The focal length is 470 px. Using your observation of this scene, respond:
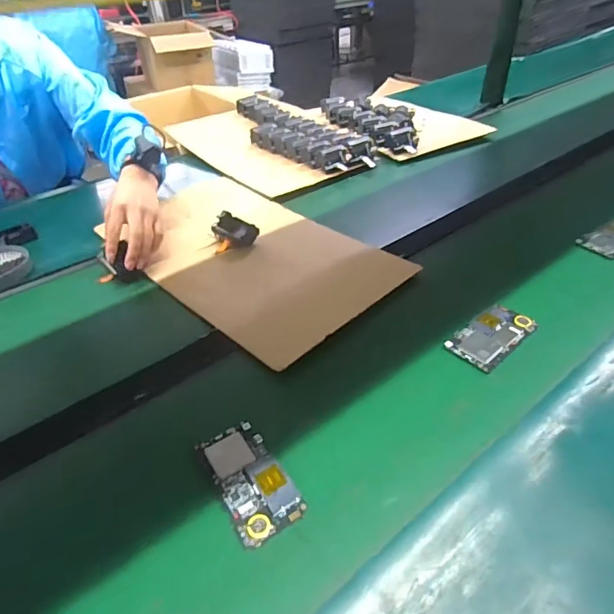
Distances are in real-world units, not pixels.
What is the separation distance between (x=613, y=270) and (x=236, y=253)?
652 mm

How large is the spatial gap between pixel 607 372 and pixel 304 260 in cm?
42.0

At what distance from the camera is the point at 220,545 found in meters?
0.42

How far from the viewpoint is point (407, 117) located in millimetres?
1172

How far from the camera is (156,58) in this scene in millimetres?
2349

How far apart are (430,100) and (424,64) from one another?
34.08 inches

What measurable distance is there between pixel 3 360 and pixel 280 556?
1.661ft

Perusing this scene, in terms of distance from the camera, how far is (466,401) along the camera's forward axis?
1.656 feet

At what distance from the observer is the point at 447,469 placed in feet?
1.46

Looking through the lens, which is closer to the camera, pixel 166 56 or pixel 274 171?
pixel 274 171

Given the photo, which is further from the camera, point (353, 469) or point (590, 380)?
point (590, 380)

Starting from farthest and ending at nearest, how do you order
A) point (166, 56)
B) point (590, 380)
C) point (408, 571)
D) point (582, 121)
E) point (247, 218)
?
point (166, 56), point (582, 121), point (247, 218), point (590, 380), point (408, 571)

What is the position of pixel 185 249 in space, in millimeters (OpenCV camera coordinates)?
(-208, -99, 801)

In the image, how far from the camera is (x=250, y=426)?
0.51 metres

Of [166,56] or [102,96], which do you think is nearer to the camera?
[102,96]

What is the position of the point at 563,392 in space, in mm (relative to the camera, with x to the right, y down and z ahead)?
(282, 94, 512)

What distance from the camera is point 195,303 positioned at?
69.0 cm

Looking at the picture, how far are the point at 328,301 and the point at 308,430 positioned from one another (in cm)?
20.5

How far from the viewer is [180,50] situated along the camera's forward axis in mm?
2324

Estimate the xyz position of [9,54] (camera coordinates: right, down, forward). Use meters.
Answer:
(-0.564, -0.480, 0.885)

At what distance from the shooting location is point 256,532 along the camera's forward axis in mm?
419

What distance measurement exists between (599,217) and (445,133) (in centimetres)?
41.1

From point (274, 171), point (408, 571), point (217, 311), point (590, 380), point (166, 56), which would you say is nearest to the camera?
point (408, 571)
